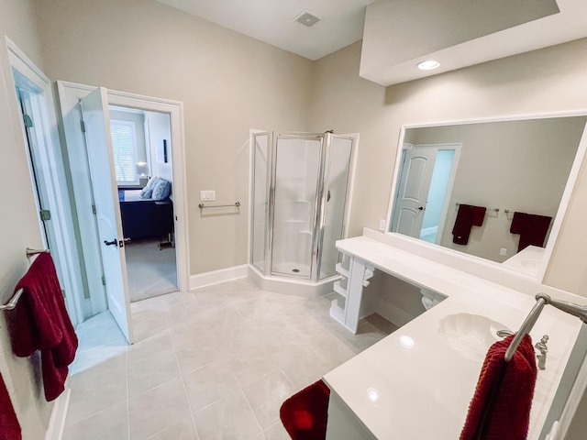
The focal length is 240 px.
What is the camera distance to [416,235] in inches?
87.5

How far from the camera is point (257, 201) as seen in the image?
10.2 ft

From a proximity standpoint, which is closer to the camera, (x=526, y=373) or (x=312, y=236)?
(x=526, y=373)

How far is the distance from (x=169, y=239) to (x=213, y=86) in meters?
2.99

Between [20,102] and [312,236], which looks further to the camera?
[312,236]

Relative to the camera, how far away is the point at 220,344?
2086 millimetres

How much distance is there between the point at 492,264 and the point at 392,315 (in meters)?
1.09

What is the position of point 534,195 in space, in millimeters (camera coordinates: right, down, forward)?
(1533, -155, 1521)

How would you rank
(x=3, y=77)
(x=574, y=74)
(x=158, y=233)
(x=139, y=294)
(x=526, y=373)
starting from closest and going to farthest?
(x=526, y=373)
(x=3, y=77)
(x=574, y=74)
(x=139, y=294)
(x=158, y=233)

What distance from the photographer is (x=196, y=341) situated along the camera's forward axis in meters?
2.10

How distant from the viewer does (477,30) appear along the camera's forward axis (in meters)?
1.37

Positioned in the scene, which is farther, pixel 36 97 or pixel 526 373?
pixel 36 97

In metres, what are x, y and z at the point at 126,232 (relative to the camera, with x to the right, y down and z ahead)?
(-2.89, 0.21, 4.13)

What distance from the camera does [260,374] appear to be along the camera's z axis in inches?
71.4

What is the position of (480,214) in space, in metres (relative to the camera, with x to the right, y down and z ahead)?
(1.38, -0.04, 1.77)

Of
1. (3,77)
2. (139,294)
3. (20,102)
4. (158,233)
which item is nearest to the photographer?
(3,77)

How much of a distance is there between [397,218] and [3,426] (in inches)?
102

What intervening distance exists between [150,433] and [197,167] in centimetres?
224

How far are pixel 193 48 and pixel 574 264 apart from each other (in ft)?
11.4

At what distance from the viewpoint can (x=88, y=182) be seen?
2.13 m

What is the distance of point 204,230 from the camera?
2.88 m

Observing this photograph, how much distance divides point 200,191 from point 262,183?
74 cm

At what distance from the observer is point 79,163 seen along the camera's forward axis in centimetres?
207
